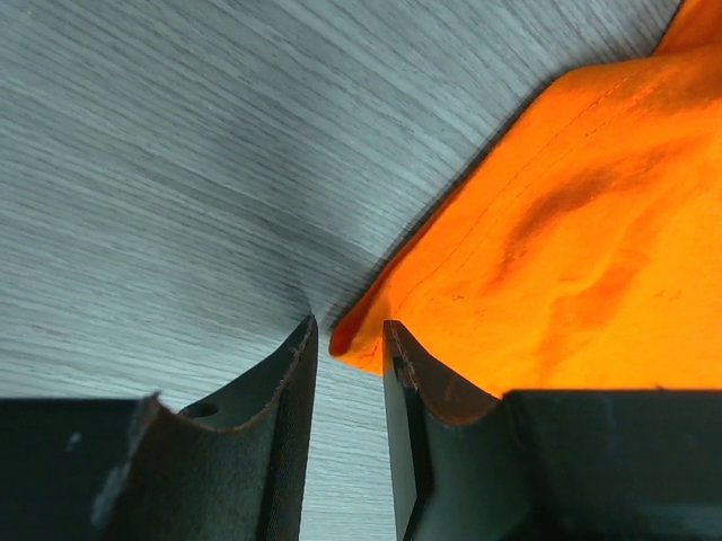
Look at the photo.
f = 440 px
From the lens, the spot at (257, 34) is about 0.102 m away.
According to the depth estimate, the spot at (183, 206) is 0.117 m from the camera.
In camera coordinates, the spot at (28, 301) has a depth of 0.117 m.
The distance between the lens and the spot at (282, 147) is 0.118 m.
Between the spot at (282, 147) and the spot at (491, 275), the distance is 0.087 m.
